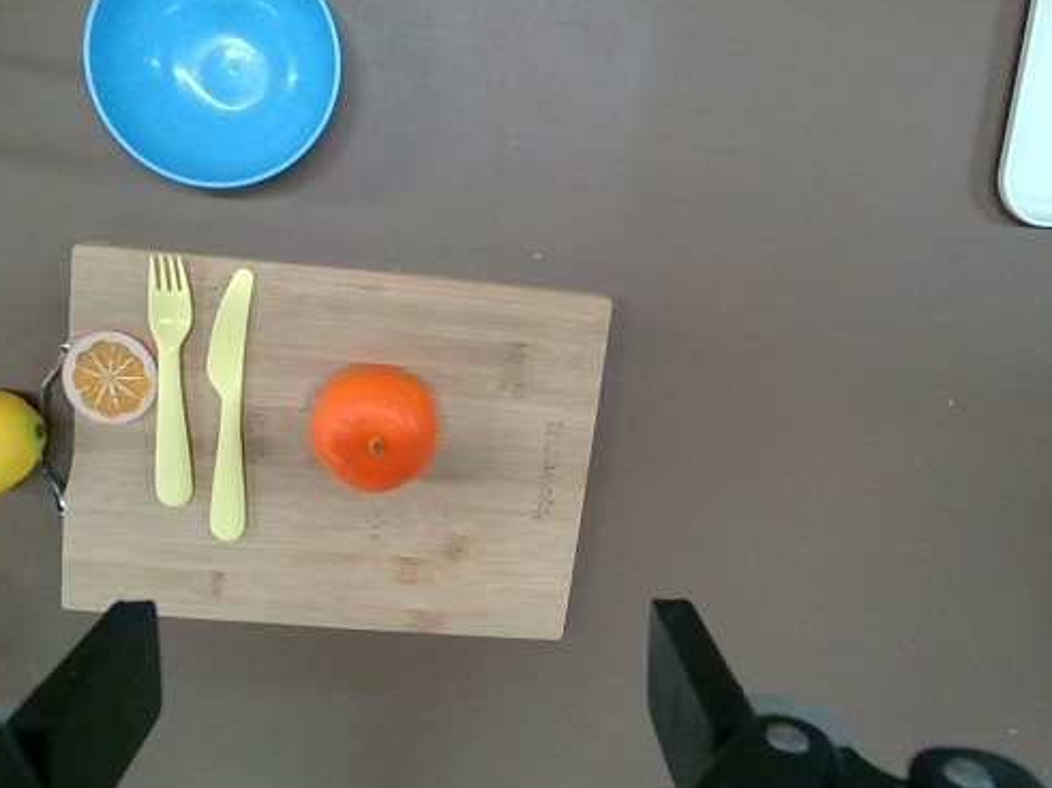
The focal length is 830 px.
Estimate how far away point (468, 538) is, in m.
0.546
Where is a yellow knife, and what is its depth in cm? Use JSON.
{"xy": [230, 326], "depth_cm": 50.6}
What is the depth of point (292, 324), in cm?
51.2
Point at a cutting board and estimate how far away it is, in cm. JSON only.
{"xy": [463, 551], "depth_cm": 54.8}
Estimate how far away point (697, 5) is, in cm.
51.2
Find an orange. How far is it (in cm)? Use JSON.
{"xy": [373, 425], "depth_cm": 47.0}
